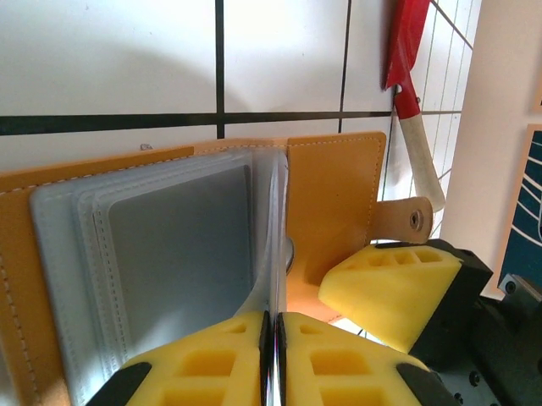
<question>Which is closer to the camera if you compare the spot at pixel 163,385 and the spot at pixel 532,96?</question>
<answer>The spot at pixel 163,385</answer>
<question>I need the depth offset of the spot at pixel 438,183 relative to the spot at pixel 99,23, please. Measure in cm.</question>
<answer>Approximately 20.3 cm</answer>
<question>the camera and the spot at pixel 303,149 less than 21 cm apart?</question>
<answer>Yes</answer>
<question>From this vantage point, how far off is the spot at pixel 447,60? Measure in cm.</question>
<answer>Approximately 40.9 cm</answer>
